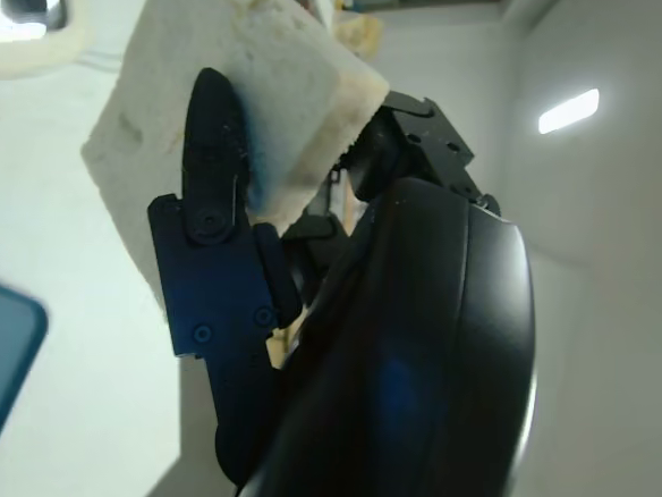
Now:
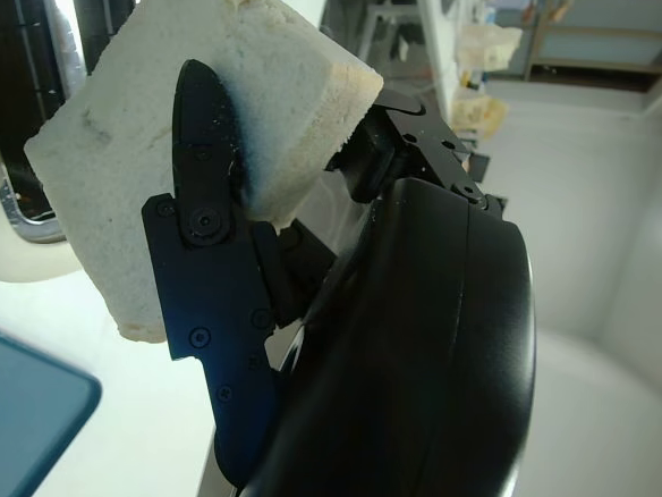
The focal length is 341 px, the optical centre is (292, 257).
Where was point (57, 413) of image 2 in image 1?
[7, 341]
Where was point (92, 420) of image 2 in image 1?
[48, 348]
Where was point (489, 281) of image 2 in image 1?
on the gripper
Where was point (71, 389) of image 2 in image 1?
[16, 316]
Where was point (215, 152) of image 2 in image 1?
on the gripper
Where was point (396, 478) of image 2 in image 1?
on the gripper
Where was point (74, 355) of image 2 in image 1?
[7, 279]
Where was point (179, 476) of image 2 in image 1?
[158, 404]
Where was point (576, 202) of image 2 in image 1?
[459, 114]
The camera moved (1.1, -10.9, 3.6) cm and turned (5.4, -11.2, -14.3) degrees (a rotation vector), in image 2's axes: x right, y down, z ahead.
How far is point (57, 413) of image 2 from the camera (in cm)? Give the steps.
In image 1: (7, 341)
Lens distortion: small
With the camera's turn undone = (7, 341) rotated by (-5.4, 11.2, 14.3) degrees = (88, 304)
Shift in y = 304 - 413 = -109 px
Pixels from centre = 304 - 257 = 47 px
Depth = (focal length * move down - pixels from centre * move ahead) / shift = (341 * (-10.9) - 47 * 3.6) / (-109) = (-3716.9 - 169.2) / (-109) = -3886.1 / (-109) = 35.7 cm
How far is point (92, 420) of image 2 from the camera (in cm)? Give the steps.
In image 1: (48, 348)
Lens distortion: small
With the camera's turn undone = (48, 348) rotated by (-5.4, 11.2, 14.3) degrees = (117, 320)
Shift in y = 320 - 420 = -100 px
Pixels from centre = 320 - 257 = 63 px
Depth = (focal length * move down - pixels from centre * move ahead) / shift = (341 * (-10.9) - 63 * 3.6) / (-100) = (-3716.9 - 226.8) / (-100) = -3943.7 / (-100) = 39.4 cm
